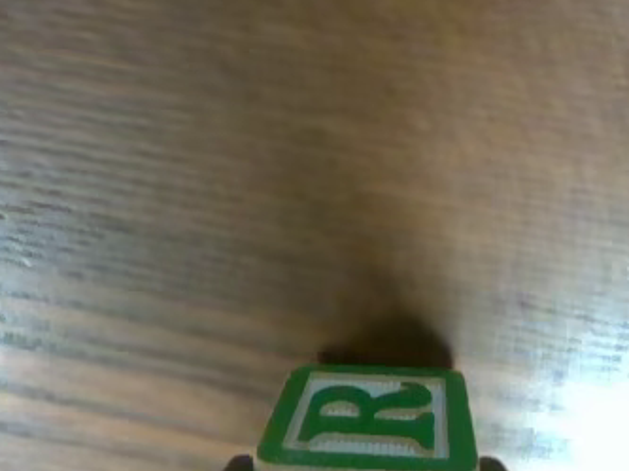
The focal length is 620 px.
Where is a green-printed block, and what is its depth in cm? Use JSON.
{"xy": [363, 418], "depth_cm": 8.9}
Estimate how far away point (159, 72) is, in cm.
9.2
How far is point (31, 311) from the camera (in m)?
0.111
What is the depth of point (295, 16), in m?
0.088
